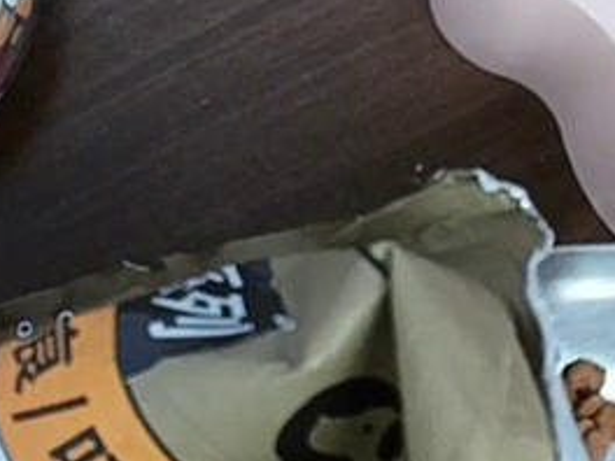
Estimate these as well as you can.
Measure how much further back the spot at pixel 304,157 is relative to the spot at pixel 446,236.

0.169 m

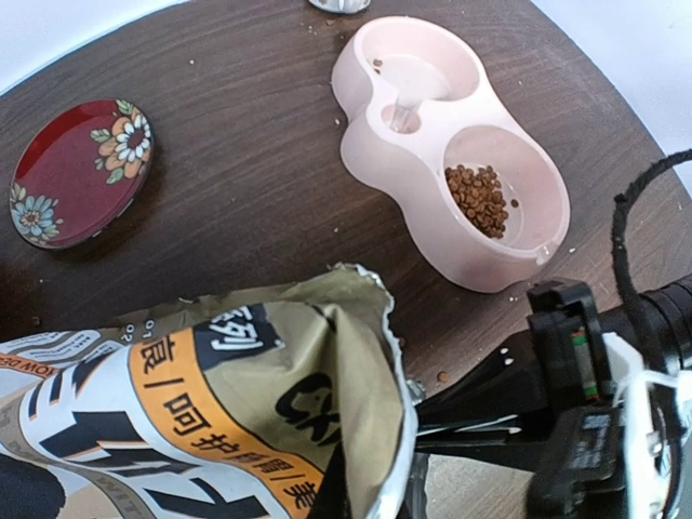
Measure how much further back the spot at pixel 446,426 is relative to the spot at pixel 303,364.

0.064 m

